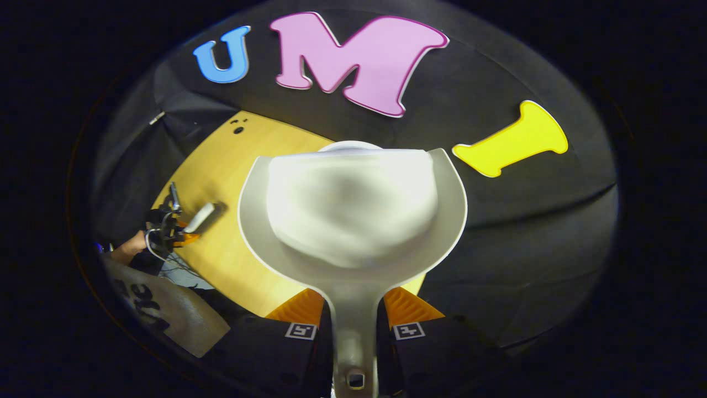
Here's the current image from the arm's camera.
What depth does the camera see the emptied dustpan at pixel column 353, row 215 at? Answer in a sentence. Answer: Seen from the camera, the emptied dustpan at pixel column 353, row 215 lies at a depth of 0.169 metres.
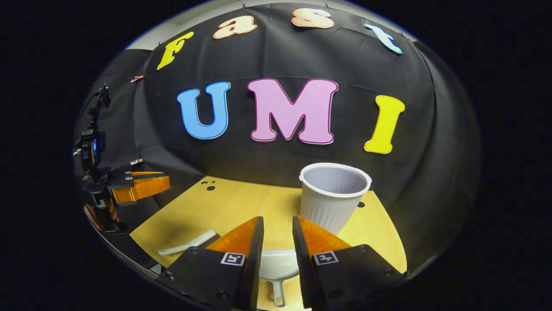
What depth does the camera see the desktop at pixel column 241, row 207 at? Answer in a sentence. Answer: Seen from the camera, the desktop at pixel column 241, row 207 lies at a depth of 0.624 metres.
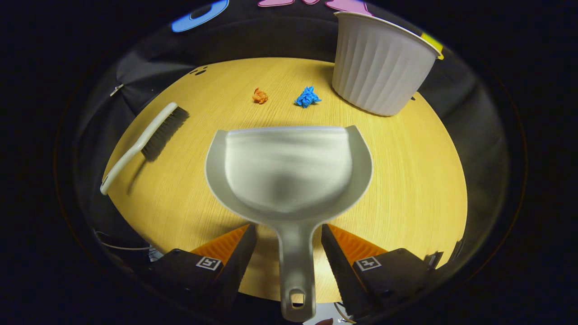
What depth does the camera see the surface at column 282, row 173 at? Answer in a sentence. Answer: Seen from the camera, the surface at column 282, row 173 lies at a depth of 0.186 metres.
